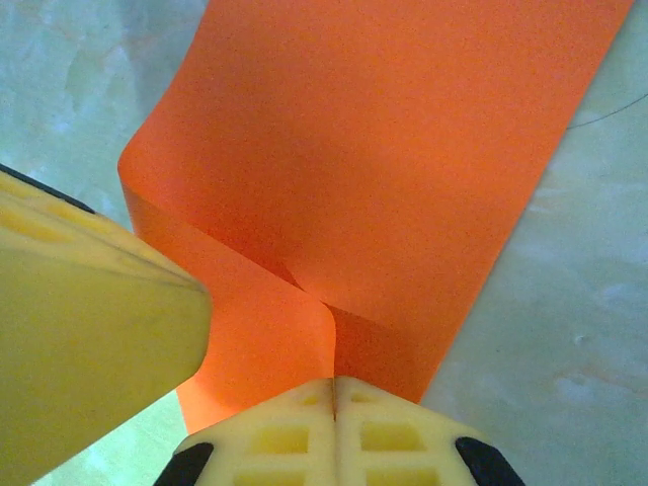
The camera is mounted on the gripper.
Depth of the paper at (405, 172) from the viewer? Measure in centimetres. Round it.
~9cm.
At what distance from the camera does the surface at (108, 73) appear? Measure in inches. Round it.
~5in.
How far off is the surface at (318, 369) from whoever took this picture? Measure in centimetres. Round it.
~10cm.
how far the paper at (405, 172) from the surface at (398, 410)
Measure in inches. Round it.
~2in.
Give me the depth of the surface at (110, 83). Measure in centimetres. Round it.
~13cm.
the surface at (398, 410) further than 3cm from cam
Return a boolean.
True
